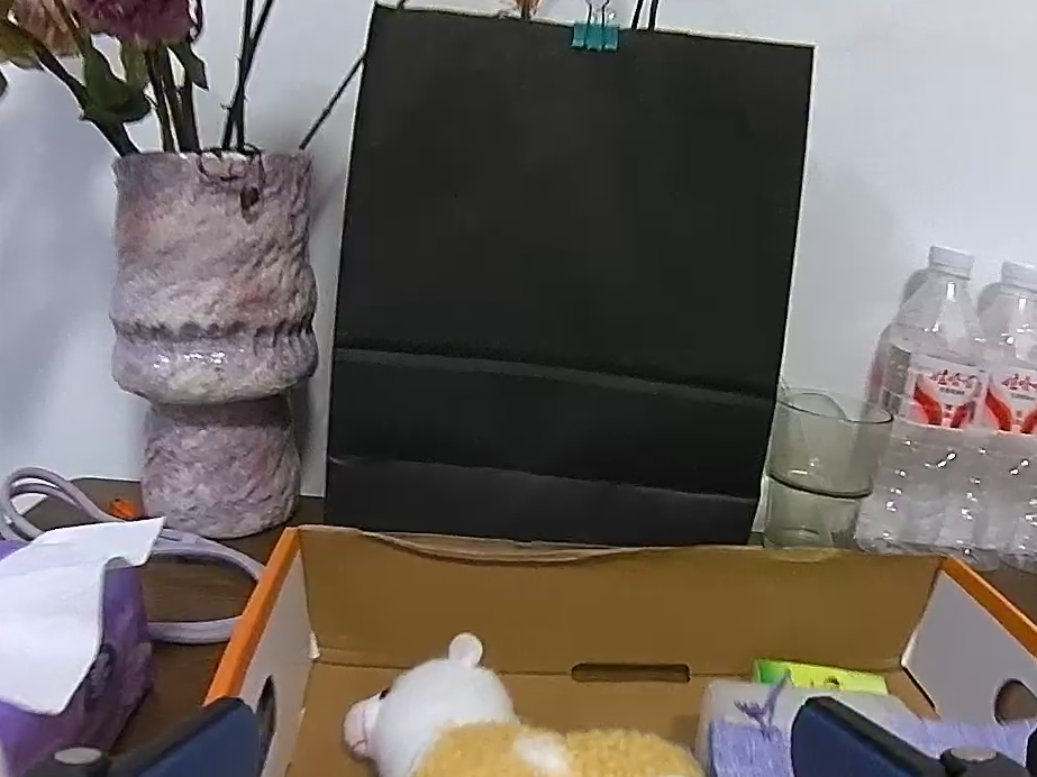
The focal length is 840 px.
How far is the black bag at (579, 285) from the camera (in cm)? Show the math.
True size ~ 25.0 cm
Opposite edges: (340, 263), (786, 305)
Apparent size = sqrt((786 - 340)**2 + (305 - 263)**2) = 448 px
Depth = focal length * true size / apparent size = 840 * 25.0 / 448 = 46.9 cm
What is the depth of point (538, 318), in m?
0.463
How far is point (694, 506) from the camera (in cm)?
49.0
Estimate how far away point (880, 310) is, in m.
0.563
